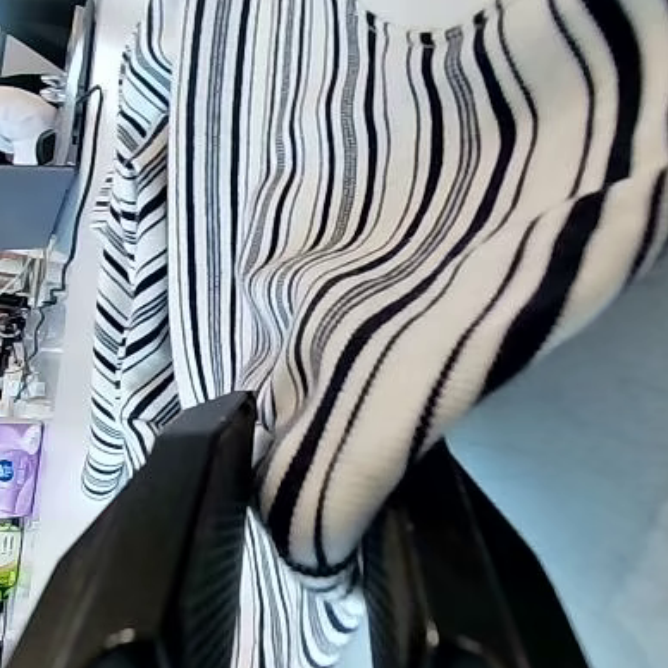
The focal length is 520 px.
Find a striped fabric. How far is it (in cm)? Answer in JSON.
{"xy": [364, 173], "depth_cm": 12.1}
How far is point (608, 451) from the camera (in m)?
0.077
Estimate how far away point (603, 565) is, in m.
0.077
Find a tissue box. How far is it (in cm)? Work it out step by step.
Position in the image: (12, 445)
Edge pixels: (1, 518), (14, 422)
Size in the image = sqrt((14 - 1)**2 + (518 - 422)**2) = 97 px
True size ~ 12.3 cm
Distance = focal length * true size / size in the image = 520 * 12.3 / 97 = 65.9 cm
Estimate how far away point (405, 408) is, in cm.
6.6
